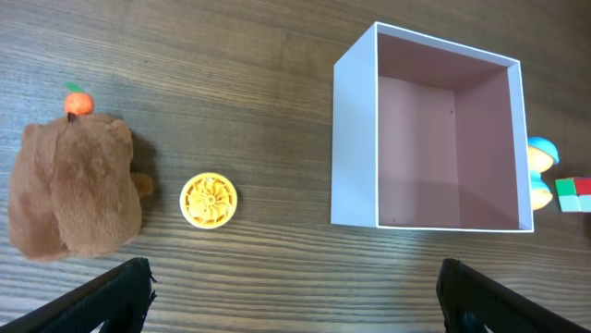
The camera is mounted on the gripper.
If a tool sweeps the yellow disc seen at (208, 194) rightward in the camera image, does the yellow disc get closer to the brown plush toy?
No.
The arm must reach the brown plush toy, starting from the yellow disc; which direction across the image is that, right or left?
Left.
